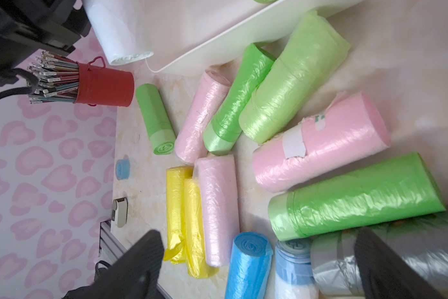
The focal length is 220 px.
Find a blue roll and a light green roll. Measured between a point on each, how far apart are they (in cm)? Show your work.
Blue roll: at (252, 249), depth ≈ 26.2 cm
Light green roll: at (159, 130), depth ≈ 40.8 cm
Offset in the image plane ≈ 21.7 cm
Depth offset = 40.8 − 26.2 = 14.6 cm
Straight-line distance = √(offset in the image plane² + depth offset²) = √(21.7² + 14.6²) = 26.2 cm
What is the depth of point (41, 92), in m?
0.451
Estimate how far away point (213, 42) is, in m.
0.249
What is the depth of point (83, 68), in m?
0.498
